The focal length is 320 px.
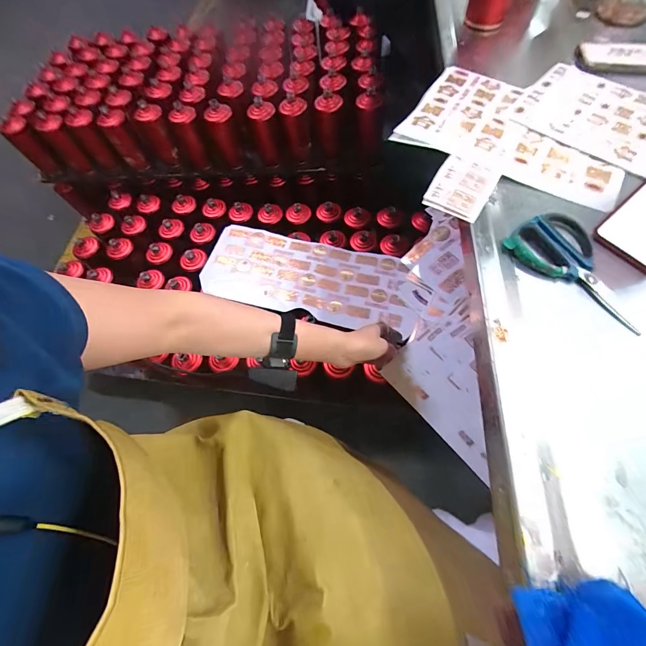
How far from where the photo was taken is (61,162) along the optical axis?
1092mm

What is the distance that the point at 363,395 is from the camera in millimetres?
929

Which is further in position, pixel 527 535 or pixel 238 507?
pixel 238 507

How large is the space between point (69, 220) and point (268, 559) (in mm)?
1452

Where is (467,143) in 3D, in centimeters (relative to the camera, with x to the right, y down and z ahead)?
(21.3, -26.4, 47.1)

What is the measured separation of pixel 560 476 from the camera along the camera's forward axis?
0.288m

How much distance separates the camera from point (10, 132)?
1.011 meters

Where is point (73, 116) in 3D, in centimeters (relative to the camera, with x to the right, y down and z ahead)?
(-73.2, -60.8, 94.9)

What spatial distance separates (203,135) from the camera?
0.996 metres

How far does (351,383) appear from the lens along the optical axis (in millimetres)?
921

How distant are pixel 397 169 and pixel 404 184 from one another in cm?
8.0

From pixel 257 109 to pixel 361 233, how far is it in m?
0.452

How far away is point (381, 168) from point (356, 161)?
0.090 metres

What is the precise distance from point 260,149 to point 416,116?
27.24 inches

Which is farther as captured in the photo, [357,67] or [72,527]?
[357,67]

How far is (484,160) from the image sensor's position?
0.454m

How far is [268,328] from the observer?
0.426 m

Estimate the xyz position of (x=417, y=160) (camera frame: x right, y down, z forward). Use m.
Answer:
(0.321, -0.551, 1.089)

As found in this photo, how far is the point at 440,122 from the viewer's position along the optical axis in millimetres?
498

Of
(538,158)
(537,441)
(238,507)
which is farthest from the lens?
(538,158)

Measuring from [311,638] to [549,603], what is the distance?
19.2 cm

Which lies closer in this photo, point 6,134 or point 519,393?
point 519,393

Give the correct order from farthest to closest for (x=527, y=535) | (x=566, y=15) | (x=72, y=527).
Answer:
1. (x=566, y=15)
2. (x=527, y=535)
3. (x=72, y=527)
